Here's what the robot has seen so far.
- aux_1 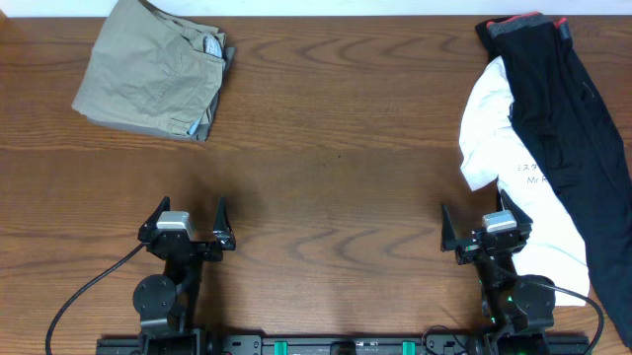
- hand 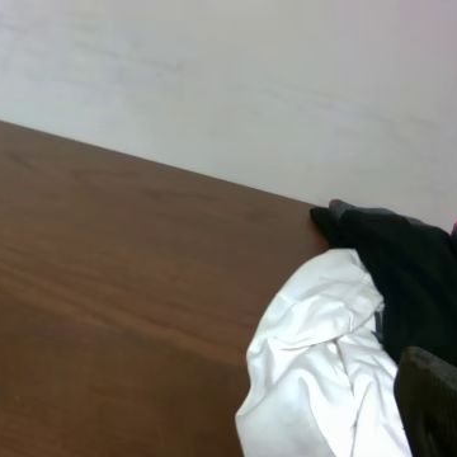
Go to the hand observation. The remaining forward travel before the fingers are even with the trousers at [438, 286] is 28 cm.
